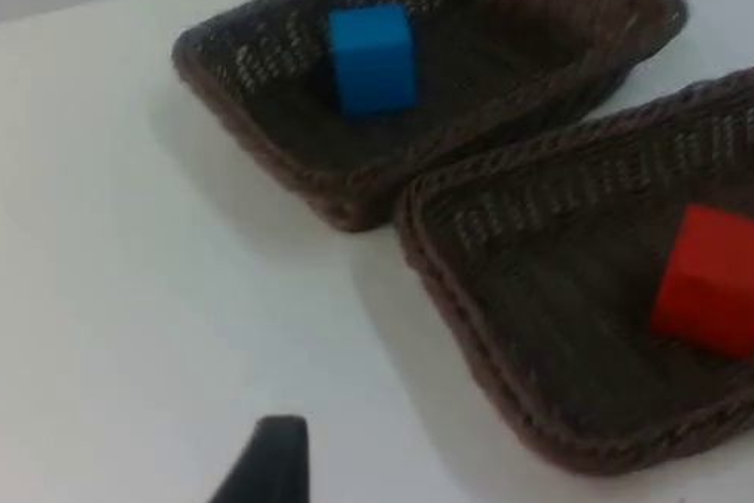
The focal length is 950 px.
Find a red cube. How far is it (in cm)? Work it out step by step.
Position in the image: (725, 274)
Edge pixels: (702, 346), (744, 218)
Apparent size = sqrt((744 - 702)**2 + (346 - 218)**2) = 135 px
Physical size ~ 6.6 cm
Depth = focal length * physical size / apparent size = 950 * 6.6 / 135 = 46.4 cm
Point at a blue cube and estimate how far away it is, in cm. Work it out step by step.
Position in the image: (370, 37)
Edge pixels: (367, 7), (379, 112)
Apparent size = sqrt((379 - 367)**2 + (112 - 7)**2) = 106 px
Physical size ~ 6.7 cm
Depth = focal length * physical size / apparent size = 950 * 6.7 / 106 = 60.0 cm
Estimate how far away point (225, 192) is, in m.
0.599
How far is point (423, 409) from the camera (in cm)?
47.7
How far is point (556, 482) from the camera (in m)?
0.446
